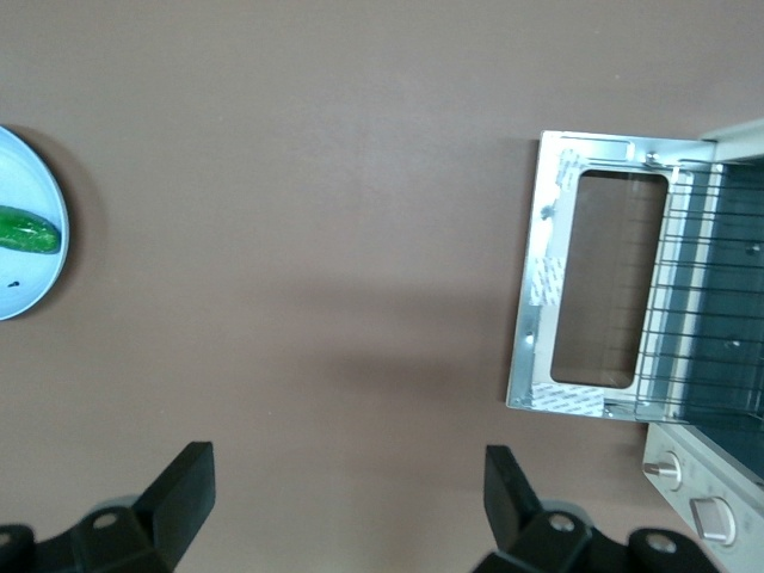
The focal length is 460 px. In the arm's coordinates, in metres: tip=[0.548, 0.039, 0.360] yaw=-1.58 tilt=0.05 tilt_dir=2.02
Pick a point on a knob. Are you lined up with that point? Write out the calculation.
Knob: pixel (663, 472)
Going straight down, the gripper lands at: (393, 287)
Error right in the picture ≈ 0.258 m
Error up in the picture ≈ -0.171 m
Picture right, in the arm's axes = (cos(yaw), sin(yaw)) = (cos(-1.58), sin(-1.58)) = (-0.009, -1.000)
Picture up, in the arm's axes = (-sin(yaw), cos(yaw)) = (1.000, -0.009)
Move = error right · picture right + error up · picture up = 0.258 · (-0.009, -1.000) + (-0.171) · (1.000, -0.009) = (-0.173, -0.256) m
New position = tip + move = (0.548, 0.039) + (-0.173, -0.256) = (0.375, -0.217) m
Distance to move = √((-0.173)² + (-0.256)²) = 0.309 m
Lined up (within 0.02 m)? 0.309 ≥ 0.02, so no
